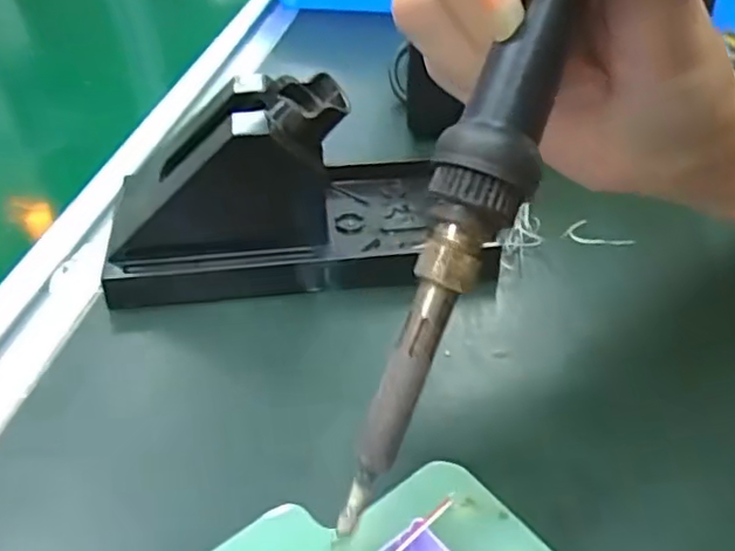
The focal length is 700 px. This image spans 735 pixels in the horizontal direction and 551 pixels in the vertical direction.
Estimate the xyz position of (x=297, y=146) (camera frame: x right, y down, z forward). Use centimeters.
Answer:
(-2.6, -4.8, 25.7)

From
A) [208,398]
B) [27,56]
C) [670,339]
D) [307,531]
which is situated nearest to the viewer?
[307,531]

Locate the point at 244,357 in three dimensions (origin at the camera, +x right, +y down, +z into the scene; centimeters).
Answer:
(-4.6, 3.1, 26.0)

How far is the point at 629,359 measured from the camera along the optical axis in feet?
0.882

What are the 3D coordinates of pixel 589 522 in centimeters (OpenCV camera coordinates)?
(6.7, 7.4, 21.4)

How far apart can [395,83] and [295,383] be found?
0.222 m

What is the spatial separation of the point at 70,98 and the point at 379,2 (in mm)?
765

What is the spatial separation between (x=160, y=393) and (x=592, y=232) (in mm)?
179

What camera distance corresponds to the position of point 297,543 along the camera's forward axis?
0.173m

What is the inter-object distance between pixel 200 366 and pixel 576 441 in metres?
0.136

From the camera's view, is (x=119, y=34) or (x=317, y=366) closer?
(x=317, y=366)

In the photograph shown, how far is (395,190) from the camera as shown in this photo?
0.328 meters

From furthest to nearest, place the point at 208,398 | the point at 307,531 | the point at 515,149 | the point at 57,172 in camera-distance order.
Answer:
the point at 57,172
the point at 208,398
the point at 307,531
the point at 515,149

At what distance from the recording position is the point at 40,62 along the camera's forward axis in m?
1.015

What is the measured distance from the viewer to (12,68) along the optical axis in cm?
100.0

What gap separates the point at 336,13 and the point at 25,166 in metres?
0.802

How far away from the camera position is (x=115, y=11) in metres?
0.989

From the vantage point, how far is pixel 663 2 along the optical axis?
0.149 metres

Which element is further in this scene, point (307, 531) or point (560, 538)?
point (560, 538)

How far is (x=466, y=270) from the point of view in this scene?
14.6cm

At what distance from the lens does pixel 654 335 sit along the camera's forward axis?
0.905 ft

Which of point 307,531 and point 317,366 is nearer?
point 307,531

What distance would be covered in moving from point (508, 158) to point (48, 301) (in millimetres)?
217
